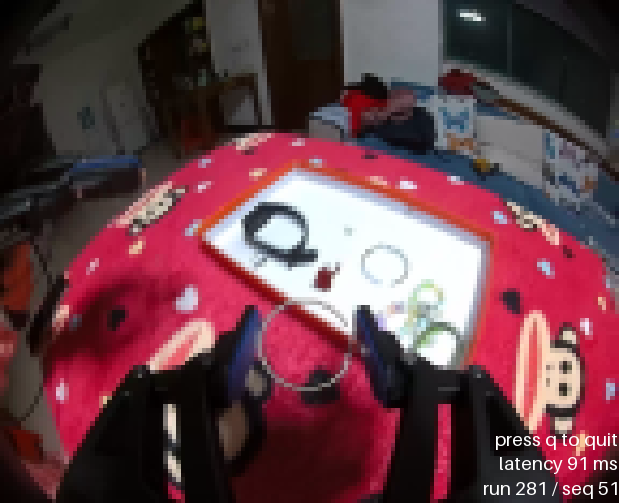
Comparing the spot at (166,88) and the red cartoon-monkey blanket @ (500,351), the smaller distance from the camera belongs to the red cartoon-monkey blanket @ (500,351).
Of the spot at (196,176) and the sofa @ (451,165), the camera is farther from the sofa @ (451,165).
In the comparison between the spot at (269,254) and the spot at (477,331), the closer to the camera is the spot at (477,331).
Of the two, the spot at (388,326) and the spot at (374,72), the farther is the spot at (374,72).
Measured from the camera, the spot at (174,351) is 0.174 m away.
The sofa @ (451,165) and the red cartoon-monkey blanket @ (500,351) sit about 1.172 m from each other.
